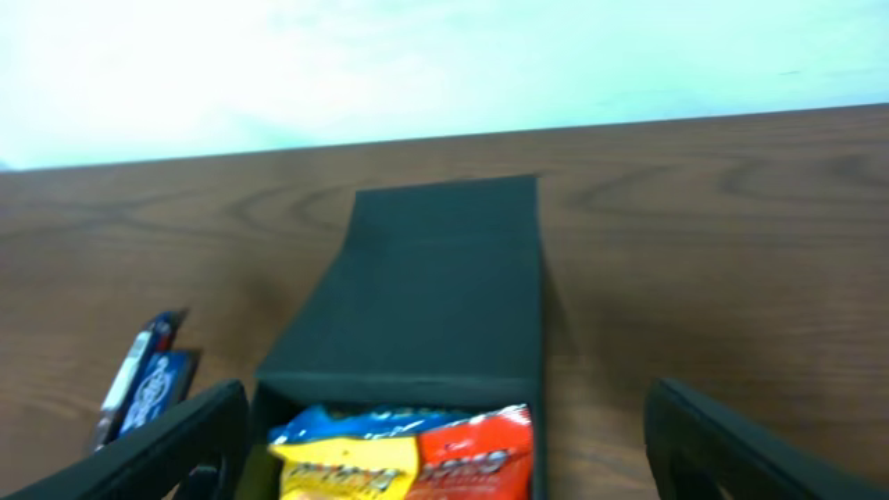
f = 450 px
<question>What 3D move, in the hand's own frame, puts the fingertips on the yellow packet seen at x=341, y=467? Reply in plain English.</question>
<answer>69 mm left, 195 mm down and 146 mm forward to reach the yellow packet seen at x=341, y=467.</answer>
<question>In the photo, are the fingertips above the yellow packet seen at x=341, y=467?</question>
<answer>Yes.</answer>
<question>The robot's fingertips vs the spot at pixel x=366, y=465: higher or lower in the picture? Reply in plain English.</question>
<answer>The robot's fingertips are higher in the picture.</answer>
